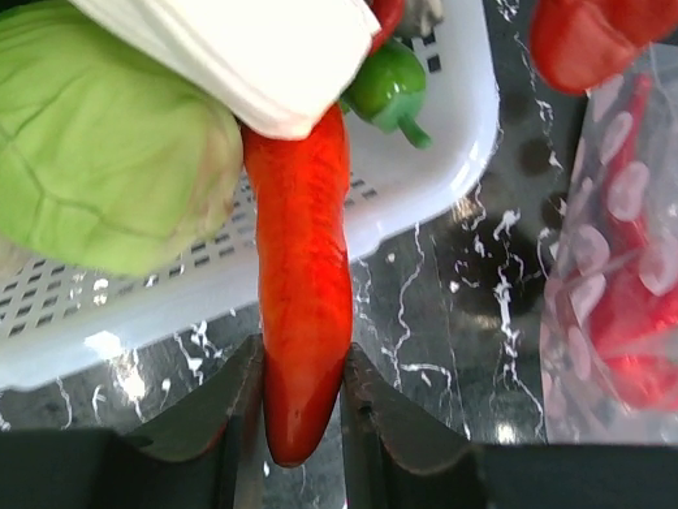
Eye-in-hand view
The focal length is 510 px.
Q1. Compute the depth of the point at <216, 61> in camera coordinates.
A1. 132 mm.

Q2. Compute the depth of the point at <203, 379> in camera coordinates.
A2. 297 mm.

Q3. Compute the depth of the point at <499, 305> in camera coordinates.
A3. 345 mm.

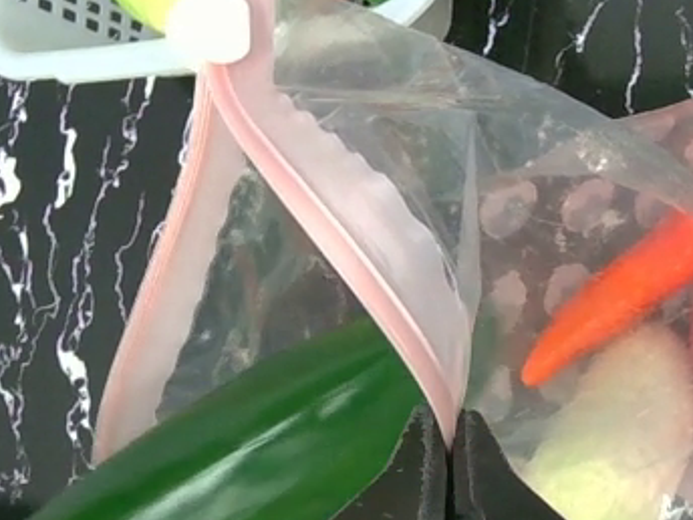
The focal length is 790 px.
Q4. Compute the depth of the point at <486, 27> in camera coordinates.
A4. 428 mm.

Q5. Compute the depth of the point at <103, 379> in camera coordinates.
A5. 509 mm.

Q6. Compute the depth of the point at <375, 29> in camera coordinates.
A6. 205 mm.

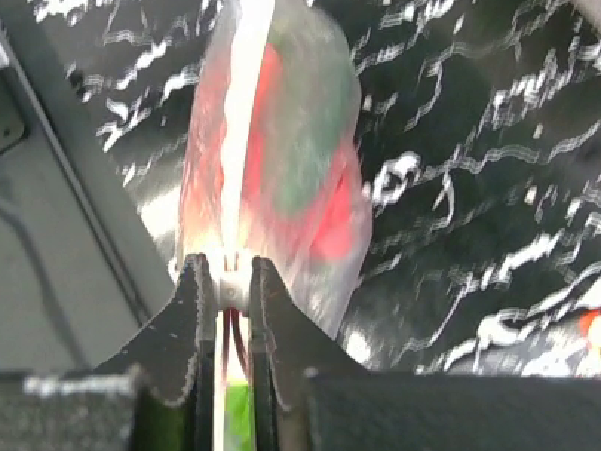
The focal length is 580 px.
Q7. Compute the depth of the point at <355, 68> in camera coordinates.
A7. 458 mm.

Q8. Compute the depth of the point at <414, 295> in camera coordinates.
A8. 432 mm.

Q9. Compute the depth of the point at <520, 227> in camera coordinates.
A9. 436 mm.

